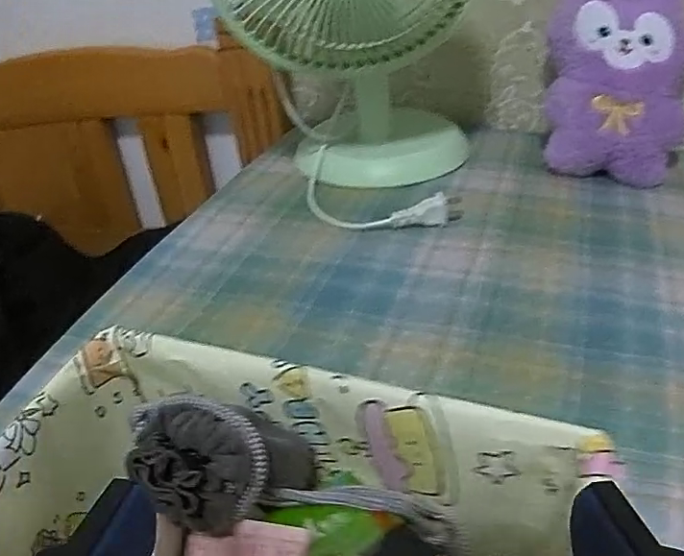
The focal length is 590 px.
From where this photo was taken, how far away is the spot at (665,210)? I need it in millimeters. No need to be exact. 461
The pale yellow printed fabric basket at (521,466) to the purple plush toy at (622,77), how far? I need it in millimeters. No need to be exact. 418
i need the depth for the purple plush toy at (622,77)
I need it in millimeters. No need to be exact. 461
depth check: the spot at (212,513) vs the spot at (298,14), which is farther spot at (298,14)
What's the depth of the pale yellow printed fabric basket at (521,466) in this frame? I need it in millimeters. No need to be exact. 175
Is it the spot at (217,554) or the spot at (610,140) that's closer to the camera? spot at (217,554)
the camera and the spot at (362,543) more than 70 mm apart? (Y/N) Y
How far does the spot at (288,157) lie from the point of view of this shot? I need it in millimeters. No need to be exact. 614
